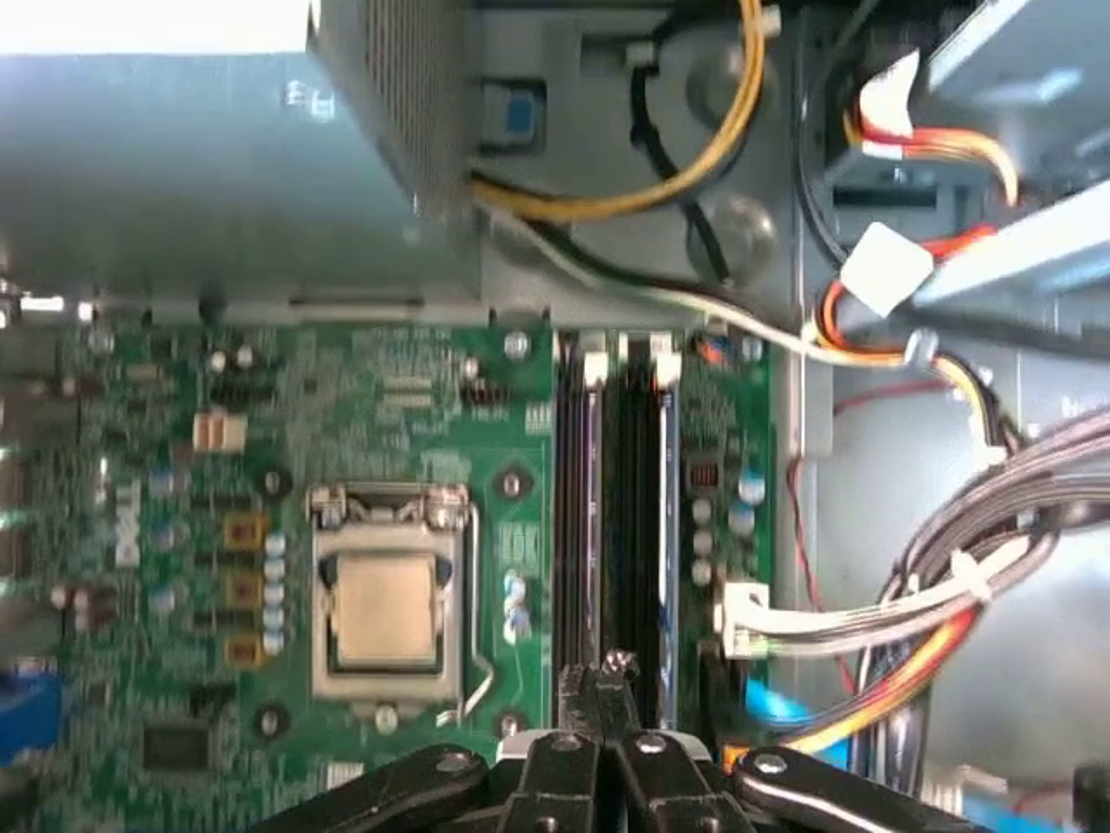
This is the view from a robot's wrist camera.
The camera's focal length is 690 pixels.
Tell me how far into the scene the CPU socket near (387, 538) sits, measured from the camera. Roughly 0.211 m.
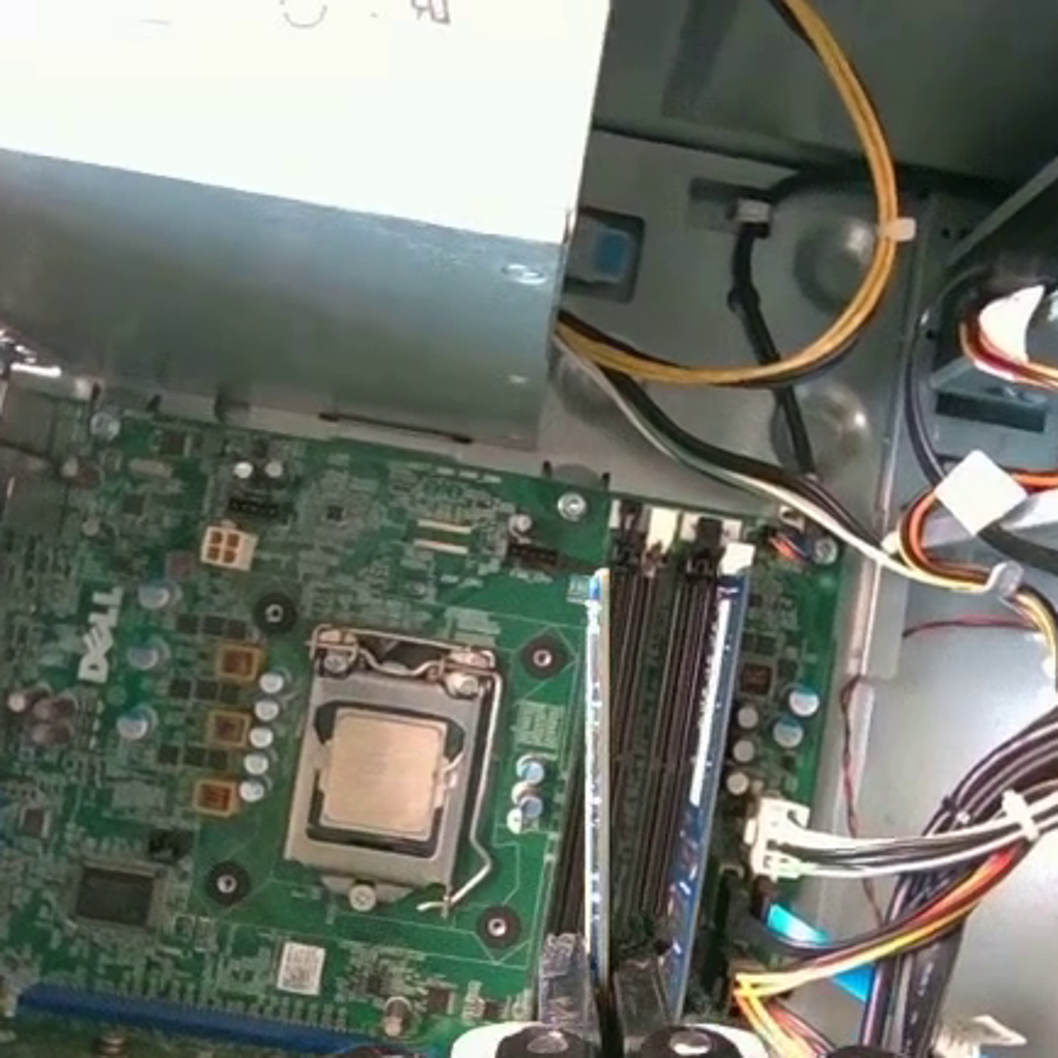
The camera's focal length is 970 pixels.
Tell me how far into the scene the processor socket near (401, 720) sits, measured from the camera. Roughly 0.263 m.
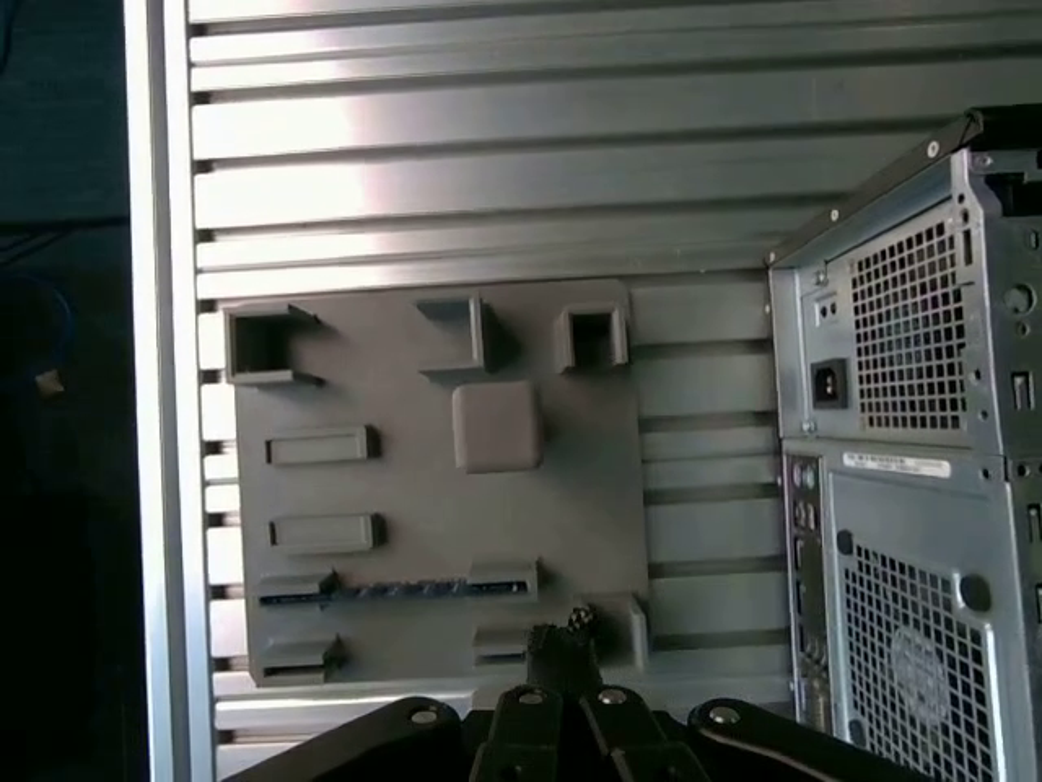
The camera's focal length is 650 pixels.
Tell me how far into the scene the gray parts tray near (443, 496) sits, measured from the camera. Roughly 0.345 m.
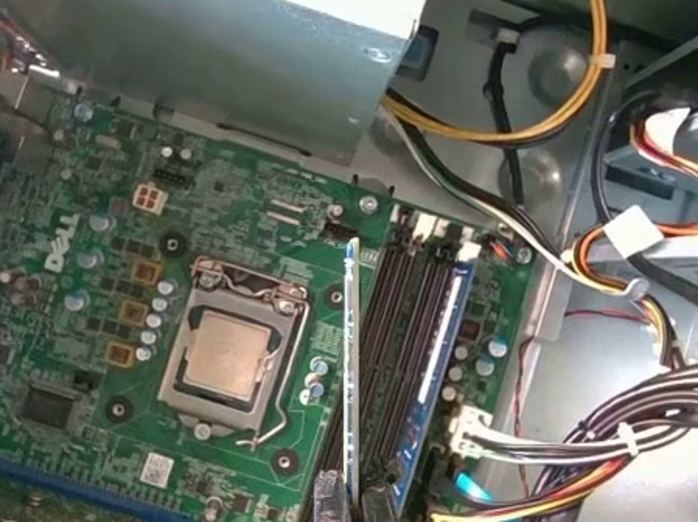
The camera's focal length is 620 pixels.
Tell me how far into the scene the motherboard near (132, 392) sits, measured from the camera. Roughly 0.266 m.
